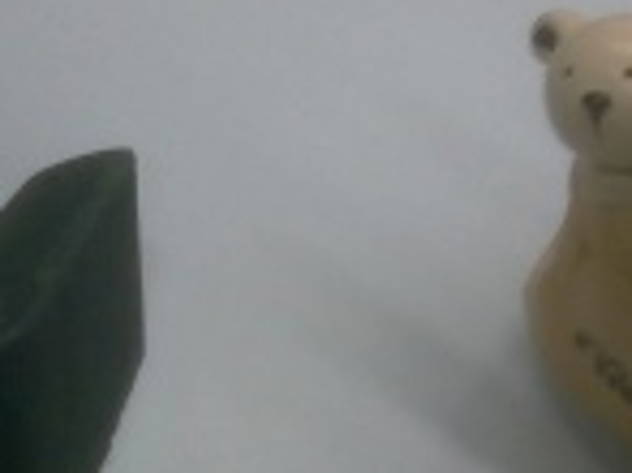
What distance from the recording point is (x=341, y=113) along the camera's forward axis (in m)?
0.28

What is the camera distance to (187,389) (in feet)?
0.76

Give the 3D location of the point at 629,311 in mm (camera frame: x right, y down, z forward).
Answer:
(57, 13, 171)

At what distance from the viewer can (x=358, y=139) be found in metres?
0.28

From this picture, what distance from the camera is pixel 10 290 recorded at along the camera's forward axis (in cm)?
7.3

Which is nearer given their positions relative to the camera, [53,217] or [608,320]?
[53,217]

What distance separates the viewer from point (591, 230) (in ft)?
0.56

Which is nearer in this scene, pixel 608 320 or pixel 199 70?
pixel 608 320

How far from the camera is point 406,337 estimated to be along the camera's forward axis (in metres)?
0.23

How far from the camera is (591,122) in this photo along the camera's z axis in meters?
0.14

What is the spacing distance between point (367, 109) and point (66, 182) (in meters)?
0.20

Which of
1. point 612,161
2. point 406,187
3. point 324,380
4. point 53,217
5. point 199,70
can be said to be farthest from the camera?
point 199,70

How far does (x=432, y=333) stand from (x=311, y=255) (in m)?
0.04

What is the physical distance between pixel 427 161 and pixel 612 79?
126mm

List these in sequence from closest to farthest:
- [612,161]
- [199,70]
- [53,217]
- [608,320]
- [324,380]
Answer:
[53,217] → [612,161] → [608,320] → [324,380] → [199,70]

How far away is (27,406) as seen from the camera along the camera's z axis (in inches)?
2.73

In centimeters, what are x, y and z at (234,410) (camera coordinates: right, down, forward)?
(-1.9, 4.1, 22.8)

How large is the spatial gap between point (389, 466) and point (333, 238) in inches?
2.57

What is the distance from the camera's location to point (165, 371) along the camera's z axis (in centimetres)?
23.6

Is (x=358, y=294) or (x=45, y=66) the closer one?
(x=358, y=294)

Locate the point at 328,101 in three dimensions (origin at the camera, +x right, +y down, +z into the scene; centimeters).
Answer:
(0.4, -4.2, 28.6)

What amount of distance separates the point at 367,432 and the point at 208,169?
94mm
